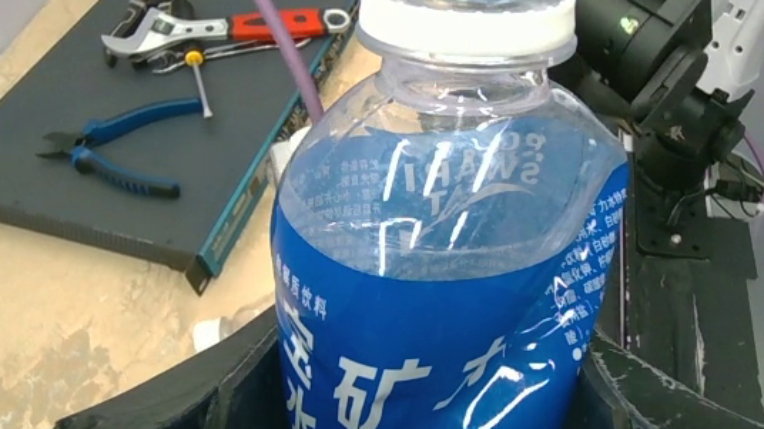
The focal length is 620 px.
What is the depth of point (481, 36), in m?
0.08
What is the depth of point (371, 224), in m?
0.08
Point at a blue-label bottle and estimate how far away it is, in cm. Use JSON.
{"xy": [451, 285], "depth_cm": 8.0}
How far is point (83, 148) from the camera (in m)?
0.57
